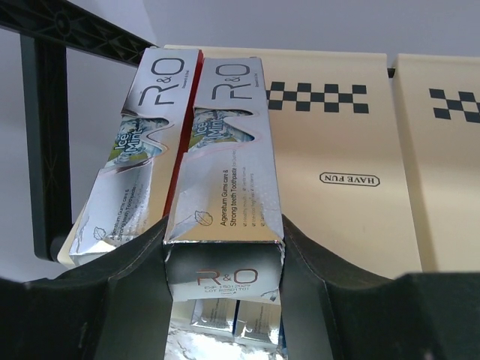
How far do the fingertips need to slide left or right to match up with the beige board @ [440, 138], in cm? right 16 centimetres
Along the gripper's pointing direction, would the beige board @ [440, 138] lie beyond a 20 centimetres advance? no
